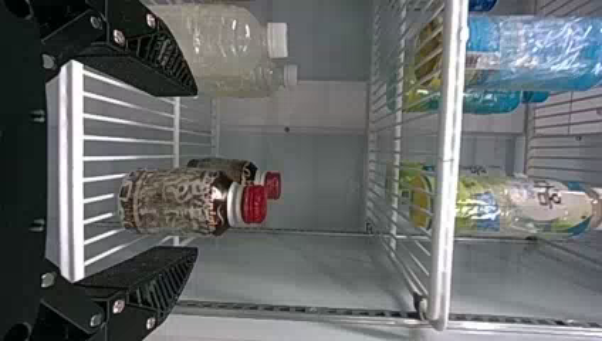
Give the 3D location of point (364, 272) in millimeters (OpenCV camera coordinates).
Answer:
(72, 126, 378)

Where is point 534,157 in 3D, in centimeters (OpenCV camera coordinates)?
(39.5, -2.1, 52.7)

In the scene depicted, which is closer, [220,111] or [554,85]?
[554,85]

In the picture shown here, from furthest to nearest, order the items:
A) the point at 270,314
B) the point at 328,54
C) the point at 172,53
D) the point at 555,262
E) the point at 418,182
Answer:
the point at 328,54
the point at 555,262
the point at 418,182
the point at 270,314
the point at 172,53

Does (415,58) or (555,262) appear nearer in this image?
(415,58)

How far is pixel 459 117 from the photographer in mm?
220

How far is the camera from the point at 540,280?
370 millimetres

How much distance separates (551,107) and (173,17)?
0.58m

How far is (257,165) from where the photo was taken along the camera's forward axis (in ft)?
1.90

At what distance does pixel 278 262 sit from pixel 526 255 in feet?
1.25

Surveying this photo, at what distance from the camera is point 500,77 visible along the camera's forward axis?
271 millimetres

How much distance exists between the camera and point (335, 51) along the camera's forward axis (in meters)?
0.55

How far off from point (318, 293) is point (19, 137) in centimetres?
28.9

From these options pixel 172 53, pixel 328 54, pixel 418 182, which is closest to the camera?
pixel 172 53

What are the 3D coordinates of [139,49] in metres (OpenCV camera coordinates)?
(-0.072, -0.052, 0.132)

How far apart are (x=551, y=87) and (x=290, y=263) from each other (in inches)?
13.31

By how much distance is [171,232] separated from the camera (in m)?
0.28

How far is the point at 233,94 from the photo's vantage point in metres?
0.41

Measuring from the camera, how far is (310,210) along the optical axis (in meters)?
0.58

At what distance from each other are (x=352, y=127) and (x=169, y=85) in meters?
0.42

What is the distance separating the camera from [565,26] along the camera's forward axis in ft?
0.85

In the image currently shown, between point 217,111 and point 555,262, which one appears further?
point 217,111
